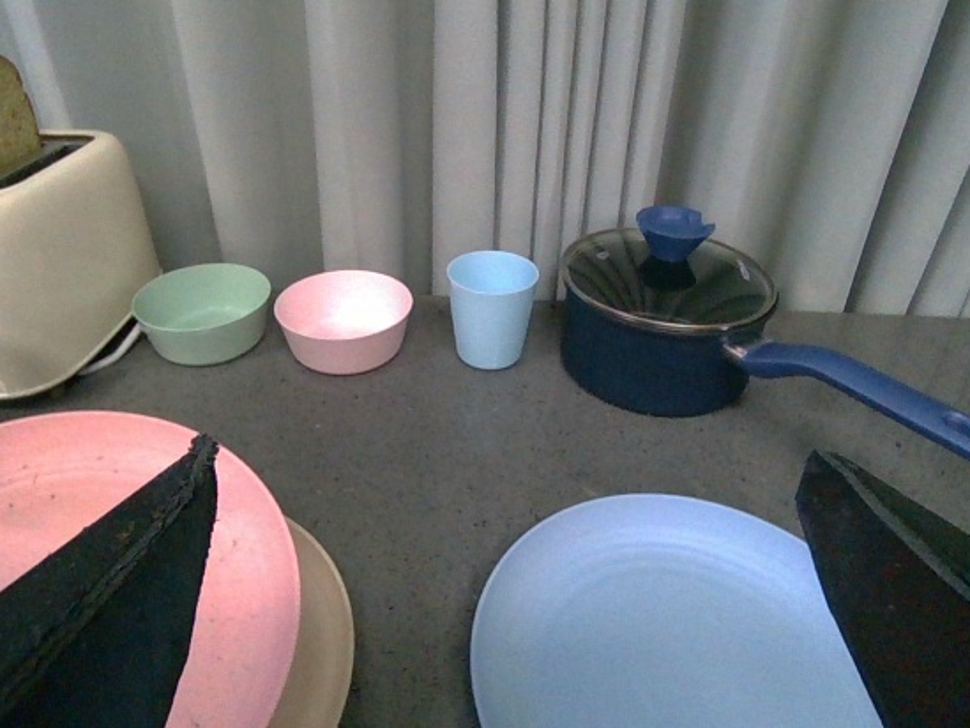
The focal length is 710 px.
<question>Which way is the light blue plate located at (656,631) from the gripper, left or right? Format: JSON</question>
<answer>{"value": "right"}</answer>
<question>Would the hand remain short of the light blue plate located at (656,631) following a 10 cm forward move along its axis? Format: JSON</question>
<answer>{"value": true}</answer>
